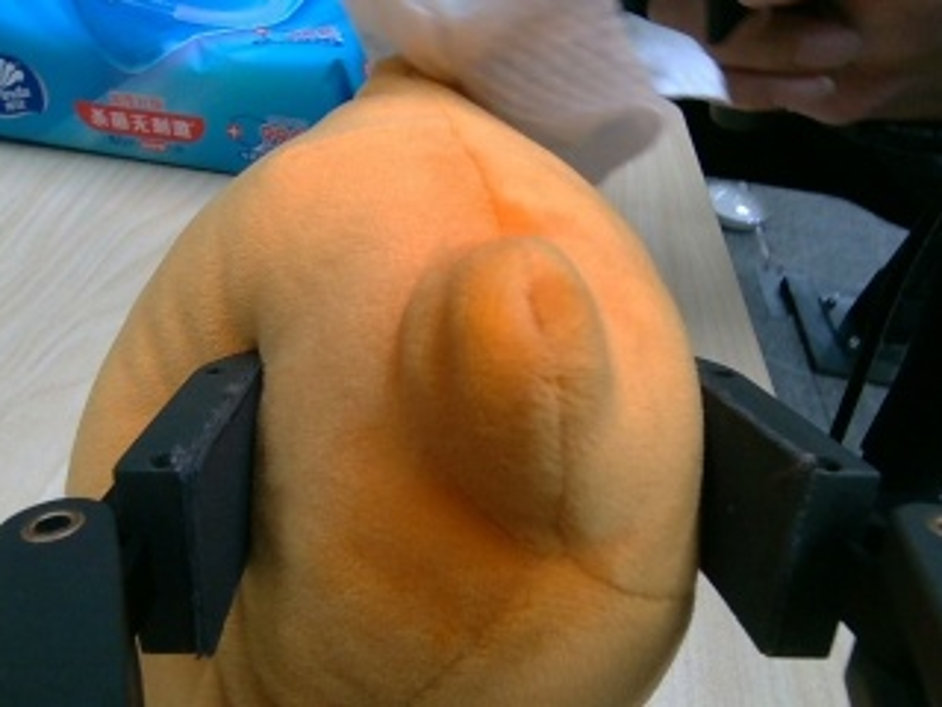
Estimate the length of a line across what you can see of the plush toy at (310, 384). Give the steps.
Physical span: about 8.8 cm
Opposite edges: (95, 384), (696, 384)
Span in pixels = 696 - 95 = 601 px
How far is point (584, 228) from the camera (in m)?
0.08
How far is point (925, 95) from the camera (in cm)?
20.5
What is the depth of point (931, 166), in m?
0.30
